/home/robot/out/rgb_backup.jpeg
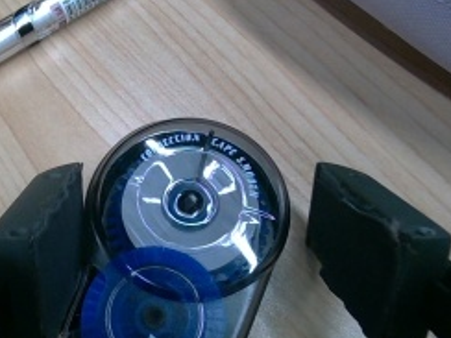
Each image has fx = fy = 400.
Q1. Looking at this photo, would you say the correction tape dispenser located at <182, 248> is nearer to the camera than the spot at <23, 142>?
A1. yes

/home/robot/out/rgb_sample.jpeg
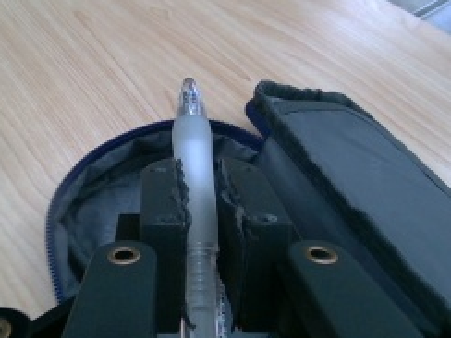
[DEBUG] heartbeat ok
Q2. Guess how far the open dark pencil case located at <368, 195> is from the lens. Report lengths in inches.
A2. 7.4 inches

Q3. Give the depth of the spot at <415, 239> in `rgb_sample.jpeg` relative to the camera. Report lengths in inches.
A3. 7.0 inches

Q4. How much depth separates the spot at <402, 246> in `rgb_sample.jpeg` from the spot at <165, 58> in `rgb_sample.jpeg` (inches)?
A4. 5.0 inches

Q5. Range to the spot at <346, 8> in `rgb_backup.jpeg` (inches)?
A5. 6.3 inches

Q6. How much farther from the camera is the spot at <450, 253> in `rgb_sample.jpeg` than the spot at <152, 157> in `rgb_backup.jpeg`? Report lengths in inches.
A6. 3.7 inches

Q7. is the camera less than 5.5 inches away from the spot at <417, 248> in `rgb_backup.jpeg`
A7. yes

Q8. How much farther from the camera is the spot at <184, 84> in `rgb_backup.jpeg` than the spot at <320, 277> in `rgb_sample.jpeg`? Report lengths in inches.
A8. 2.6 inches

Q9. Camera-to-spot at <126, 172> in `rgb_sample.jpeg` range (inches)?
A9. 7.9 inches

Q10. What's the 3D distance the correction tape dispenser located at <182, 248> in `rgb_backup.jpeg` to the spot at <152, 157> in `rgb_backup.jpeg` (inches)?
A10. 0.9 inches

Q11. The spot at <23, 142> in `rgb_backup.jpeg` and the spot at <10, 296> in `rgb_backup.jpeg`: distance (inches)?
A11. 2.7 inches

